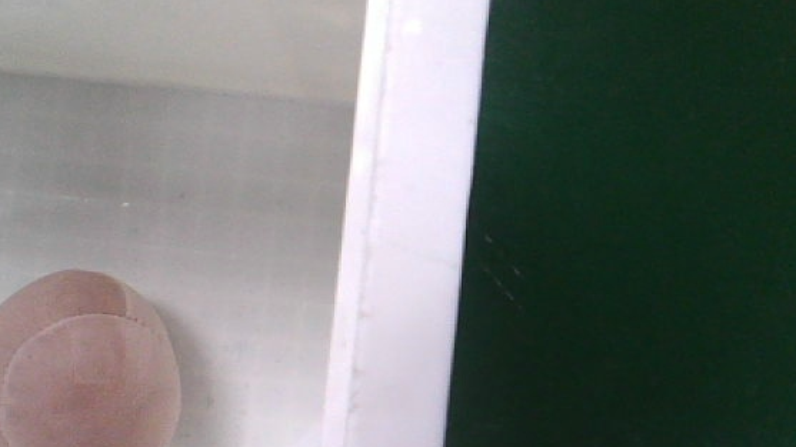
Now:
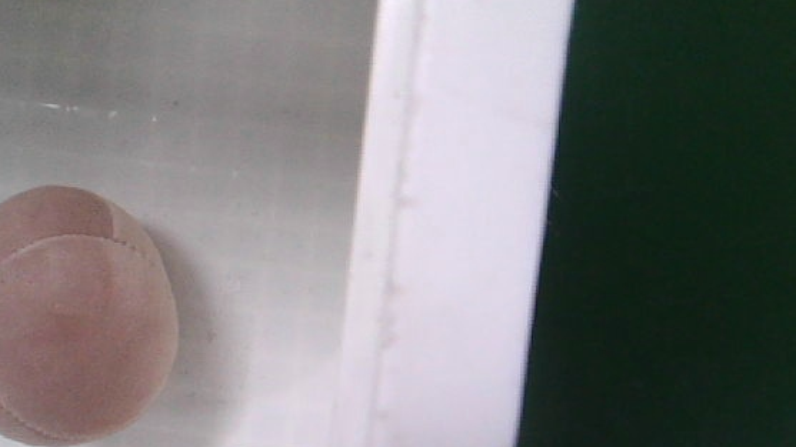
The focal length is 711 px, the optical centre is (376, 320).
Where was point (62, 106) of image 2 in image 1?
[80, 199]
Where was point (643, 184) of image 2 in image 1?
[594, 263]
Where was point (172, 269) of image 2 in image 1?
[175, 341]
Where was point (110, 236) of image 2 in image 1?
[124, 314]
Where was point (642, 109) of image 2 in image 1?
[590, 198]
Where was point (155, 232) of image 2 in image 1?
[160, 308]
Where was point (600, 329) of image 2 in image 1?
[561, 391]
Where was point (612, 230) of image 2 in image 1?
[568, 303]
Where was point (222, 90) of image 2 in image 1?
[222, 185]
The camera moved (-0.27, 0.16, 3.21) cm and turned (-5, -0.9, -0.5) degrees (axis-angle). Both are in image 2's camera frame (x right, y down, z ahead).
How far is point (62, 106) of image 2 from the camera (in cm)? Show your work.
Match in image 1: (80, 199)
Lens distortion: small
Corrected for the turn = (80, 199) rotated by (5, 0.9, 0.5) degrees = (89, 132)
Disparity in x = 89 - 62 = 27 px
Pixels from centre = 89 - 376 = -287 px
Depth = (focal length × move right - pixels from centre × move ahead) / disparity = (711 × (-0.27) - (-287) × 3.21) / 27 = (-191.97 - (-921.27)) / 27 = 729.3 / 27 = 27.0 cm
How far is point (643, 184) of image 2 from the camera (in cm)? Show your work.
Match in image 1: (594, 263)
Lens distortion: small
Corrected for the turn = (594, 263) rotated by (5, 0.9, 0.5) degrees = (609, 202)
Disparity in x = 609 - 643 = -34 px
Pixels from centre = 609 - 376 = 233 px
Depth = (focal length × move right - pixels from centre × move ahead) / disparity = (711 × (-0.27) - 233 × 3.21) / (-34) = (-191.97 - 747.93) / (-34) = -939.9 / (-34) = 27.6 cm
